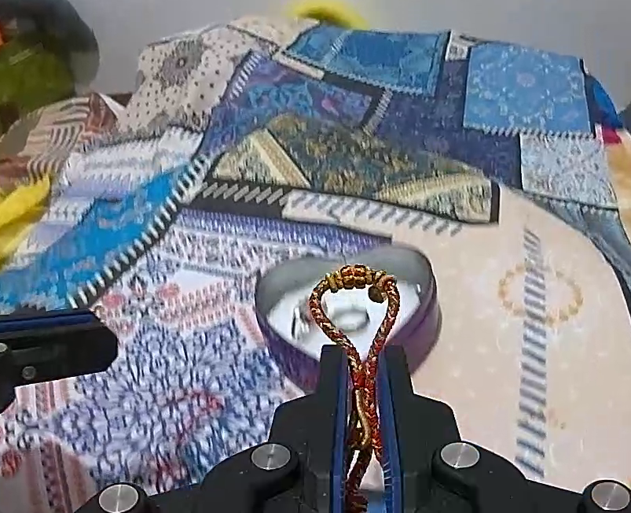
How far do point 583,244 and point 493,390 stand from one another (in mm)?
166

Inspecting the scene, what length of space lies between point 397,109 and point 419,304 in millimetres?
503

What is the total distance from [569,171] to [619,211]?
0.299 ft

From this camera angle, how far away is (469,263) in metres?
0.306

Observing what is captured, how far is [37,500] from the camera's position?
183mm

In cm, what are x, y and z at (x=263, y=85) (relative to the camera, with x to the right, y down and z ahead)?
(-7.2, -23.0, 62.6)

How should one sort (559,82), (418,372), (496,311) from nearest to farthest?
(418,372), (496,311), (559,82)

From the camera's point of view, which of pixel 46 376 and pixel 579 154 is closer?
pixel 46 376

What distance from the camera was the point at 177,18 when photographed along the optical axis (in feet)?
4.881

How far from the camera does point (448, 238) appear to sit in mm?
334

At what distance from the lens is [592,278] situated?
0.907 feet

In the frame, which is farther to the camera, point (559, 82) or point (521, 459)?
point (559, 82)

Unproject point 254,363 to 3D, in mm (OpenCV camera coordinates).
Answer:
(-34, 60, 268)

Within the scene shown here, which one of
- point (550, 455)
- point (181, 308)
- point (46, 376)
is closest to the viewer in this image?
point (46, 376)

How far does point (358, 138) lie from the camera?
1.422ft

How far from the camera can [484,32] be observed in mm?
1294

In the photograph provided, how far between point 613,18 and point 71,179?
1.482 metres

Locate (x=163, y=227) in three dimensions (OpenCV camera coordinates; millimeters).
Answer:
(-121, -22, 374)

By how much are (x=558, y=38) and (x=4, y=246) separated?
1.485m

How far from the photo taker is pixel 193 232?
367 mm

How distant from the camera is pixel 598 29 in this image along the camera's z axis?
3.851 feet

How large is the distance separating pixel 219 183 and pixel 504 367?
270 mm

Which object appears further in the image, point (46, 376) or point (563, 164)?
point (563, 164)
